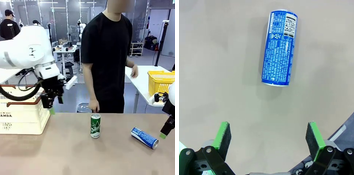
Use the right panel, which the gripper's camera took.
**i wonder if the blue can at (279, 47) is wider than 7 centimetres**
no

